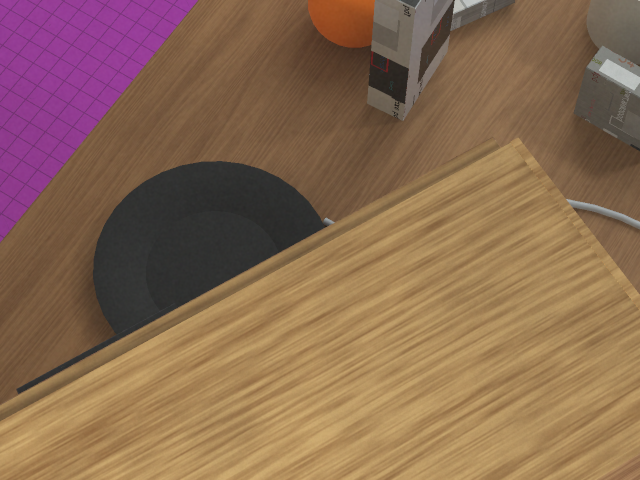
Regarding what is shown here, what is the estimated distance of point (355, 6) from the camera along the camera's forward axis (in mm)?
1549

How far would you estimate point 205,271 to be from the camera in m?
1.50

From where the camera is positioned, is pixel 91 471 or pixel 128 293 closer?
pixel 91 471

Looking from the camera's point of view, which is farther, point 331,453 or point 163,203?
point 163,203

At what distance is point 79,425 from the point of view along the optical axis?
922mm

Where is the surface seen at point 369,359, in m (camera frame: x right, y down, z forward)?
(0.026, 0.062, 0.942)

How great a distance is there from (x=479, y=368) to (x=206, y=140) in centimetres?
66.8

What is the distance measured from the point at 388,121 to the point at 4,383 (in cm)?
40.1

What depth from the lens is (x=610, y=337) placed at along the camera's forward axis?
950 mm

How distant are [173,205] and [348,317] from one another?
23.34 inches

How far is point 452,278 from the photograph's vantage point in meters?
0.96

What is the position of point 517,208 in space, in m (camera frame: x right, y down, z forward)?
(0.108, -0.017, 0.984)

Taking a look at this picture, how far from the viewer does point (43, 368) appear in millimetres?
1464

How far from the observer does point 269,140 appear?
1.57m

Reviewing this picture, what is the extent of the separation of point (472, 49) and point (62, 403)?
778 millimetres

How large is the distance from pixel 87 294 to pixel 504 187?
58.9cm

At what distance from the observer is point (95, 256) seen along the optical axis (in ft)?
4.91

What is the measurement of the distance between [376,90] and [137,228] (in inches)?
9.38

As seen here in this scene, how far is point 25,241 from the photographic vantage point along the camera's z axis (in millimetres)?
1517

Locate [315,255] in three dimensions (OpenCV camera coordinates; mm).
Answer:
(-2, 8, 969)

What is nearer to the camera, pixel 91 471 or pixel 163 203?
pixel 91 471
